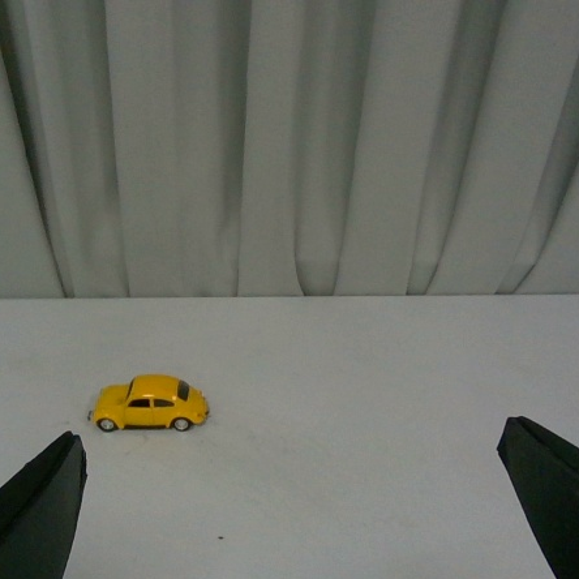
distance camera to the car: 44.0 cm.
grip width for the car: 4.5 cm.
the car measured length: 9.7 cm.
